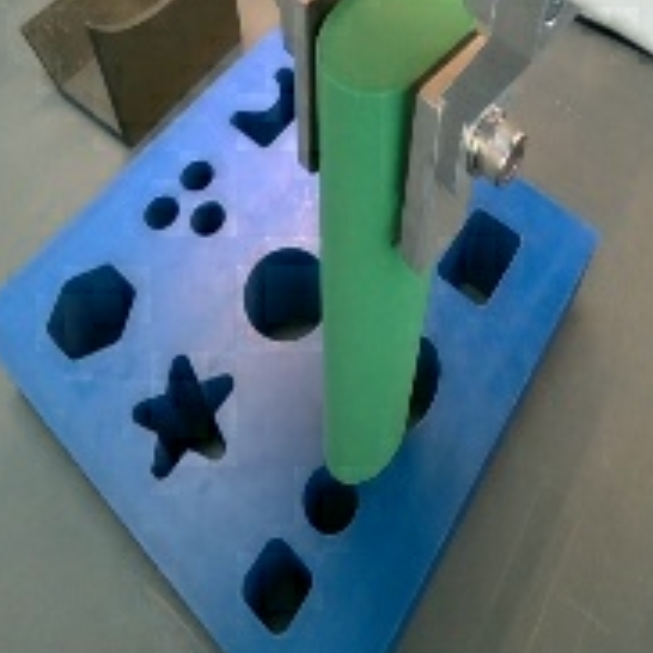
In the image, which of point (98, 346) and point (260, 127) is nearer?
point (98, 346)

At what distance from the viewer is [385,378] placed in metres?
0.184

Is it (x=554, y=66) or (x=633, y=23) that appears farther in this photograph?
(x=554, y=66)

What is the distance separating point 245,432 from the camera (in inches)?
9.84

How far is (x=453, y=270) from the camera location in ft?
1.016

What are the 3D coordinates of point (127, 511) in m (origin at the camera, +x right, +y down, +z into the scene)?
(-0.082, 0.057, 0.237)

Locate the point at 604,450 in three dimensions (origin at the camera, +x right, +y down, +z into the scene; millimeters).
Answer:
(145, 49, 290)

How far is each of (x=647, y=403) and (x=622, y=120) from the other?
173 mm

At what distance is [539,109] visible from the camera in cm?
40.0

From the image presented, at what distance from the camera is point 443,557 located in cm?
27.1

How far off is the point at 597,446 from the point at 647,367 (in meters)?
0.051

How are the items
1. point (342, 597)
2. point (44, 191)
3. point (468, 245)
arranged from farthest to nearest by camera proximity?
point (44, 191) → point (468, 245) → point (342, 597)

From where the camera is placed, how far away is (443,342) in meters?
0.265

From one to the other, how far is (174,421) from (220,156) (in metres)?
0.119

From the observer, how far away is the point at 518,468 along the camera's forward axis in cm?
28.9

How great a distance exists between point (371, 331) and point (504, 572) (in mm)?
151

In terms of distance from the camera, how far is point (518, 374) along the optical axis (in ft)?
0.838

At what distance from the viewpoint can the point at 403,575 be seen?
221mm

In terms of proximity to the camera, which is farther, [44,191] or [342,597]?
[44,191]

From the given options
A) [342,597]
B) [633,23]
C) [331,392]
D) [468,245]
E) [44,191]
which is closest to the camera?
[633,23]

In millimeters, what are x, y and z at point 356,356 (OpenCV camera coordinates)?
(10, 7, 176)

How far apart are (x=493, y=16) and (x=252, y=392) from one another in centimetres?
18.6

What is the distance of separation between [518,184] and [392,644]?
190 mm
